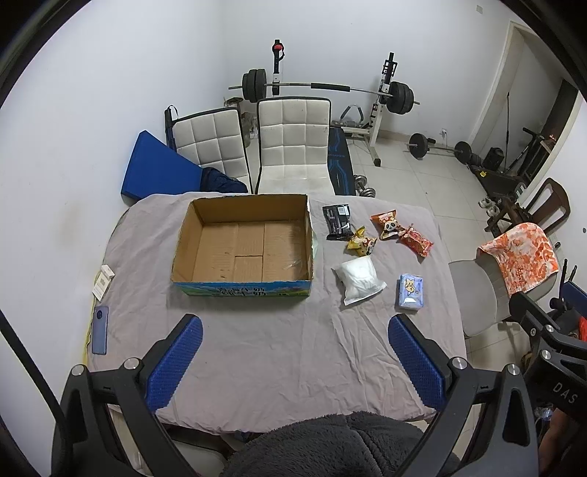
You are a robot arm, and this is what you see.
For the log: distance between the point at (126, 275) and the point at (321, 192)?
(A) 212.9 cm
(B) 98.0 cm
B

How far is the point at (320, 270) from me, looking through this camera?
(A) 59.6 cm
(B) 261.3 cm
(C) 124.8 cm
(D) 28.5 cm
A

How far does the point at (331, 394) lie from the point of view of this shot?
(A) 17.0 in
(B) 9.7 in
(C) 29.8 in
A

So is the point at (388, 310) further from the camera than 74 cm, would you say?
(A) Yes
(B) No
B

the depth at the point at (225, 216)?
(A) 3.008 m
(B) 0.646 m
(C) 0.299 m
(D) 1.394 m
B

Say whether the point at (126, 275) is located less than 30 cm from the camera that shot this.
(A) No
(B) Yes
A

